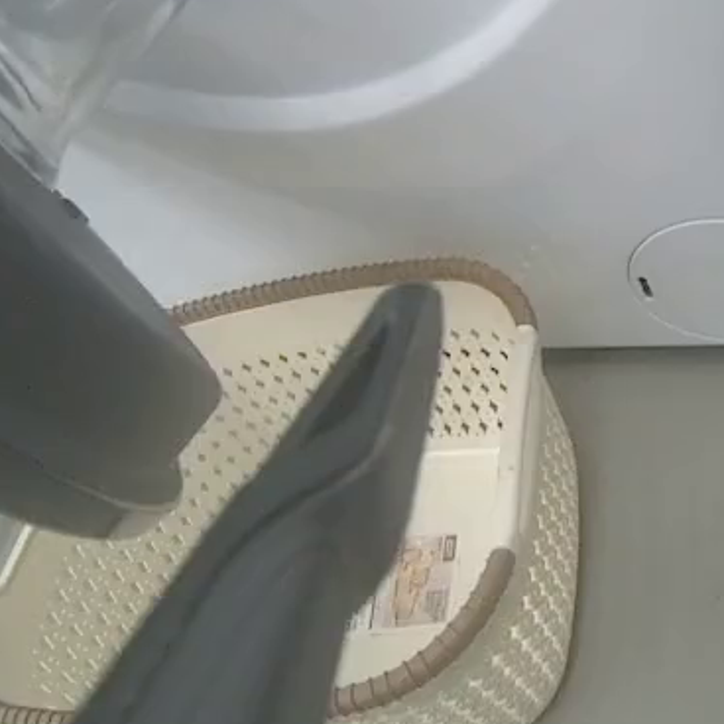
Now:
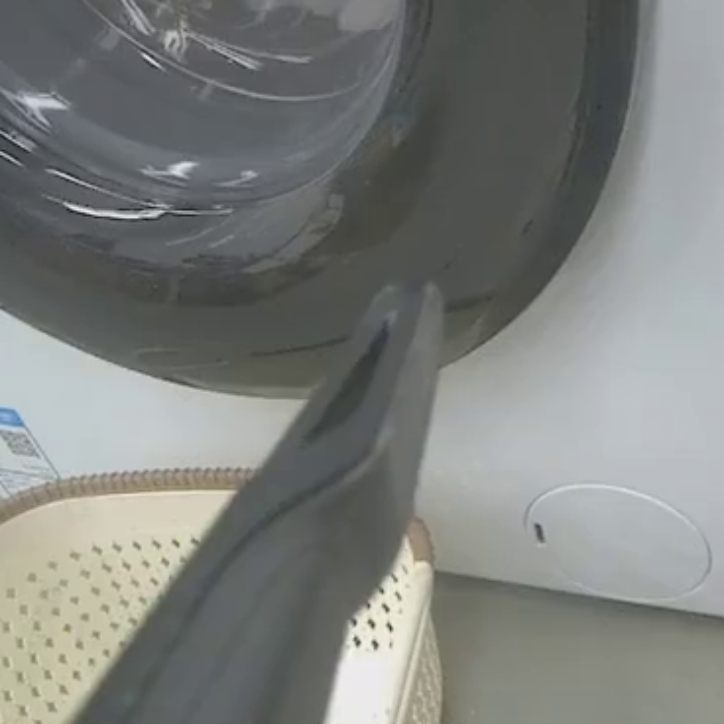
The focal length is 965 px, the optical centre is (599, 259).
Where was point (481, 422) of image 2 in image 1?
[559, 173]
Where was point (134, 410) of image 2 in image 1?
[211, 235]
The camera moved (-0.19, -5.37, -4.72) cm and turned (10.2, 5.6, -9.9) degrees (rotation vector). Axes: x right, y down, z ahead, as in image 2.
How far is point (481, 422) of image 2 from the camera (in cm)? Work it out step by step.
Same point in image 1: (559, 173)
Lens distortion: small
With the camera's turn undone = (559, 173) rotated by (-10.2, -5.6, 9.9) degrees = (465, 331)
Shift in y = 331 - 422 = -91 px
Pixels from centre = 331 - 259 = 72 px
Depth = (focal length * move down - pixels from centre * move ahead) / shift = (965 * (-5.37) - 72 * (-4.72)) / (-91) = (-5182.05 - (-339.84)) / (-91) = -4842.21 / (-91) = 53.2 cm
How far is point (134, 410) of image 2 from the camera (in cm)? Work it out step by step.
Same point in image 1: (211, 235)
Lens distortion: small
With the camera's turn undone = (211, 235) rotated by (-10.2, -5.6, 9.9) degrees = (90, 331)
Shift in y = 331 - 410 = -79 px
Pixels from centre = 331 - 259 = 72 px
Depth = (focal length * move down - pixels from centre * move ahead) / shift = (965 * (-5.37) - 72 * (-4.72)) / (-79) = (-5182.05 - (-339.84)) / (-79) = -4842.21 / (-79) = 61.3 cm
